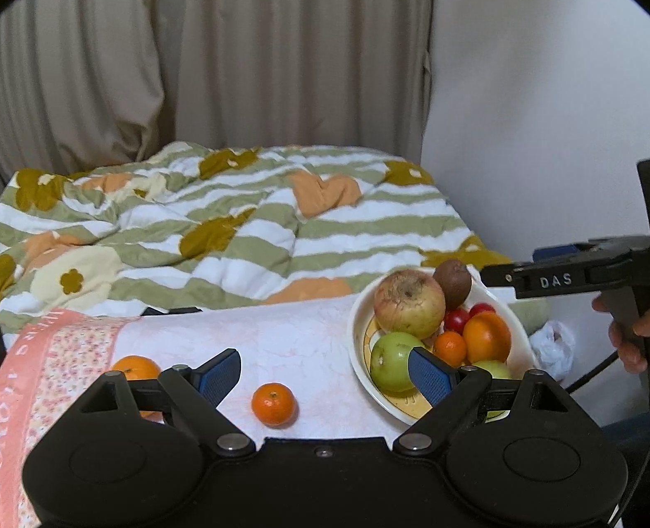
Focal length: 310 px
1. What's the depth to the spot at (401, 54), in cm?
Around 108 centimeters.
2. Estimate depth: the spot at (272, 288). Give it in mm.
Around 611 millimeters.
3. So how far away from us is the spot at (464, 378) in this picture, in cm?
Around 9 centimeters.
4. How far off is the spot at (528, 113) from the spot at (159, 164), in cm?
Around 124 centimeters.
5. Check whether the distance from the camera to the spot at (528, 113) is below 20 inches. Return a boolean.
False
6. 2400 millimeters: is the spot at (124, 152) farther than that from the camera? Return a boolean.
False
